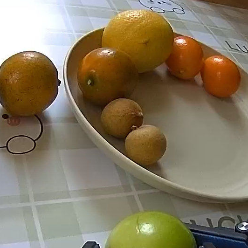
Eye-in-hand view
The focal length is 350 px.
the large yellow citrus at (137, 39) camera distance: 10 inches
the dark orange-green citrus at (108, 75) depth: 9 inches
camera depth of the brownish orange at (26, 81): 8 inches
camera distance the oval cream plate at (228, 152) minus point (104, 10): -5 inches
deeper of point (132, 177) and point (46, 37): point (46, 37)
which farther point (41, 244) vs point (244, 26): point (244, 26)
